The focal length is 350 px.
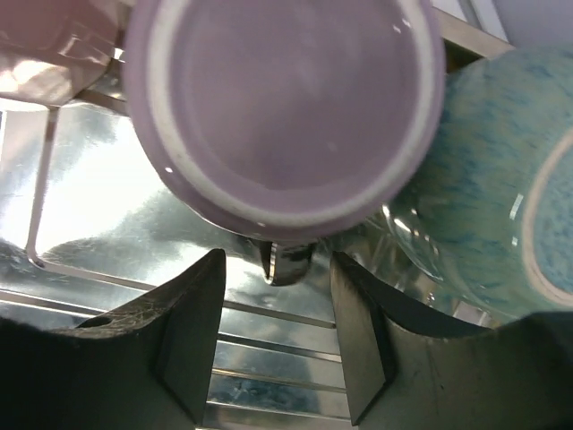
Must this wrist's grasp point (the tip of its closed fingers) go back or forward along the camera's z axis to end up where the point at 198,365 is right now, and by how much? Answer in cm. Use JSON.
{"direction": "back", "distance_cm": 5.0}

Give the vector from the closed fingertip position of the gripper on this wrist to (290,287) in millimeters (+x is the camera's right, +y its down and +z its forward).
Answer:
(6, 23, 52)

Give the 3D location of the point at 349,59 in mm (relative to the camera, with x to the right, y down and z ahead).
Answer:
(16, -37, 85)

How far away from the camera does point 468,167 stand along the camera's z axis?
114 millimetres

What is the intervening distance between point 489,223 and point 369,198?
47mm

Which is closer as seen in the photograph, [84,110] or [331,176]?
[331,176]

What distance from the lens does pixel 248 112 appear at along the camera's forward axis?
0.277 ft

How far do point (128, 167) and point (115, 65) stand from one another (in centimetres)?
4.5

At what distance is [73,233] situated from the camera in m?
0.171

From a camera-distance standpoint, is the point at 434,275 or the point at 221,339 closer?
the point at 434,275

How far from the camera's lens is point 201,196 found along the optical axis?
0.089 metres

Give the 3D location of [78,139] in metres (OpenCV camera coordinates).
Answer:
(-0.095, -0.034, 0.160)

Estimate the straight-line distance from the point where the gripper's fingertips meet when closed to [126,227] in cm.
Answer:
8.1

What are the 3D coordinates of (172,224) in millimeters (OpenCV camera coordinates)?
(-57, 5, 179)

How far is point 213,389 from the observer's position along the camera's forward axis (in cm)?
21.0

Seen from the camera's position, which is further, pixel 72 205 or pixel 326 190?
pixel 72 205

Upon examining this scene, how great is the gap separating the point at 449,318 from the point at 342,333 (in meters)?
0.048

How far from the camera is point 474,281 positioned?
0.125m

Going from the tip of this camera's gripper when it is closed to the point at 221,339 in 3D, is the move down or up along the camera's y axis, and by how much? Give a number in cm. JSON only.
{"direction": "down", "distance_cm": 5.4}

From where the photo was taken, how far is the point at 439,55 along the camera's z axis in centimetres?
9.0

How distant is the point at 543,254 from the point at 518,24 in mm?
136

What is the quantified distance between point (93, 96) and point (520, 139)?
0.168m

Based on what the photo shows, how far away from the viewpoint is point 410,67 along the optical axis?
0.089 metres

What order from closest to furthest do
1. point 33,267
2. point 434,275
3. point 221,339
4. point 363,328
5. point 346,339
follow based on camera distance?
point 363,328, point 346,339, point 434,275, point 33,267, point 221,339

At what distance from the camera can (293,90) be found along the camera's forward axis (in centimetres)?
8.5

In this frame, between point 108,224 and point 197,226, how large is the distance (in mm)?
43

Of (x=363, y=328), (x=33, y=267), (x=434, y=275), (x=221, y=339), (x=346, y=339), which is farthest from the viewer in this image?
(x=221, y=339)
